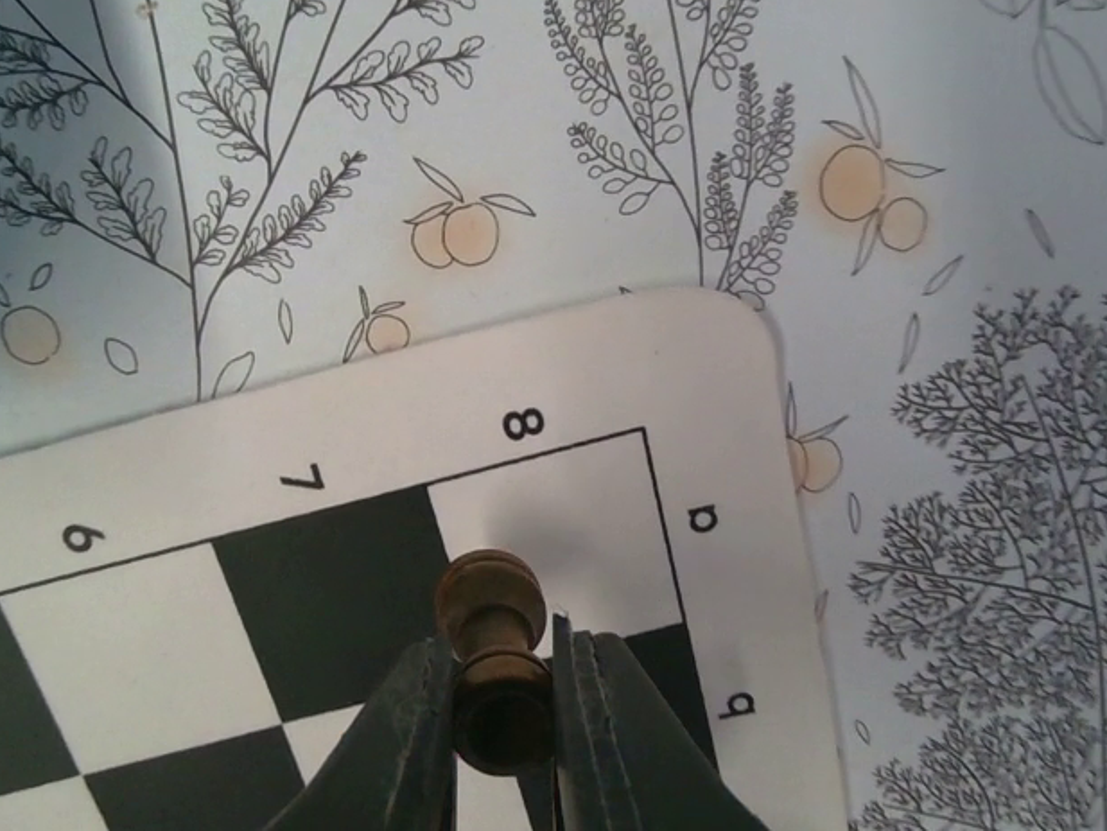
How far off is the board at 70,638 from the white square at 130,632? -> About 1.0 centimeters, straight-line.
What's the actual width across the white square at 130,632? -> The white square at 130,632: about 3.6 centimeters.
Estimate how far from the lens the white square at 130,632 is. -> Around 13.0 centimeters.
